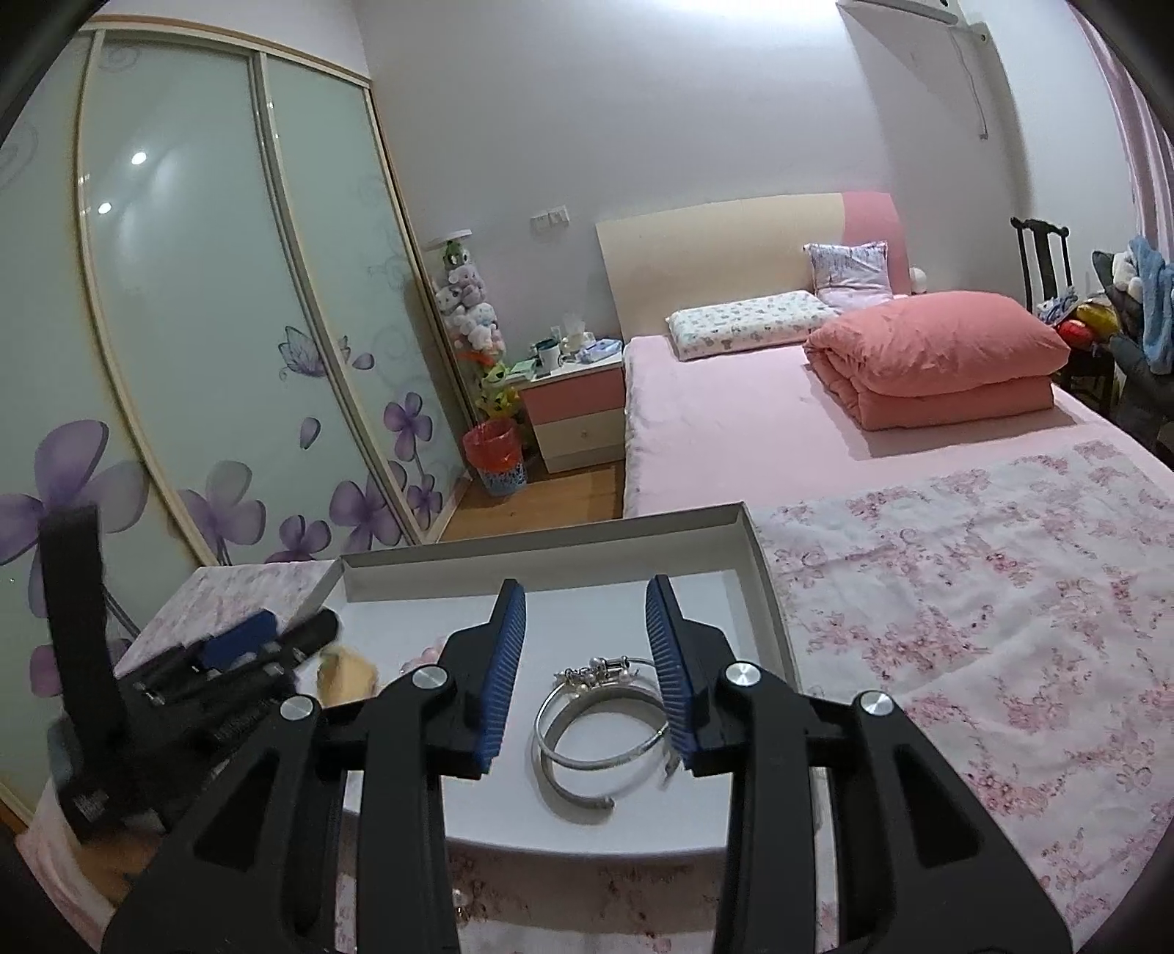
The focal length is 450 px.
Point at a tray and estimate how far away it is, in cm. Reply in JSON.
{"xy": [585, 577], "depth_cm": 29.8}
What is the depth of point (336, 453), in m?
1.35
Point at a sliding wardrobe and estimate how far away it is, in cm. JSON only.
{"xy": [226, 362], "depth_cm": 91.1}
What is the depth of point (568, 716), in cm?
20.2
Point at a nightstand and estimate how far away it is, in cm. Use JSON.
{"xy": [577, 402], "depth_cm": 188.9}
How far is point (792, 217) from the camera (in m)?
1.63
